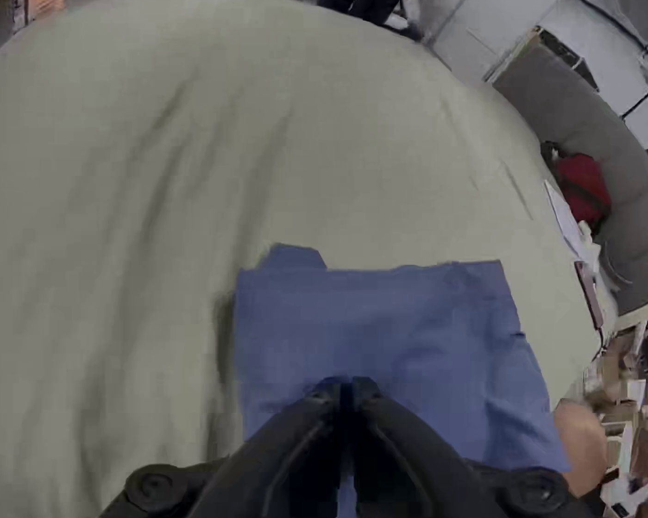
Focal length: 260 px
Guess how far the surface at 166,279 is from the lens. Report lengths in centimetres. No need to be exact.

Looks like 15 cm.

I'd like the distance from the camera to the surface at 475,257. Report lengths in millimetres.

It's roughly 264 mm from the lens.

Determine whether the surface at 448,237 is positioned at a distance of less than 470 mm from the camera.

Yes

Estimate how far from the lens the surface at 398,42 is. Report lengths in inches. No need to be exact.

The camera is 25 in from the surface at 398,42.

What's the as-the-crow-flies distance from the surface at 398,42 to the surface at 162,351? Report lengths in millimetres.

That's roughly 963 mm.

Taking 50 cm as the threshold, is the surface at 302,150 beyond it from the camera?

No

